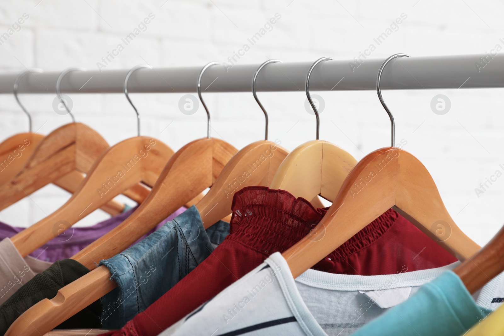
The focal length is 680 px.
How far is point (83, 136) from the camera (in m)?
0.75
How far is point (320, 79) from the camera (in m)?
0.56
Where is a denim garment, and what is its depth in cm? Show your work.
Position in the image: (157, 265)
Edges: (102, 314), (221, 220)
Size in the image = √((221 − 102)² + (314 − 220)²) = 152 px
True size ≈ 12.7 cm
Distance from the camera = focal length × true size ÷ size in the image = 680 × 12.7 ÷ 152 = 56.8 cm
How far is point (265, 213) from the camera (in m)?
0.54
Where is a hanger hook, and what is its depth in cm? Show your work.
Position in the image: (381, 99)
Edges: (386, 59), (390, 146)
Size in the image = √((390 − 386)² + (146 − 59)²) = 87 px
True size ≈ 6.9 cm
Distance from the camera = focal length × true size ÷ size in the image = 680 × 6.9 ÷ 87 = 53.9 cm
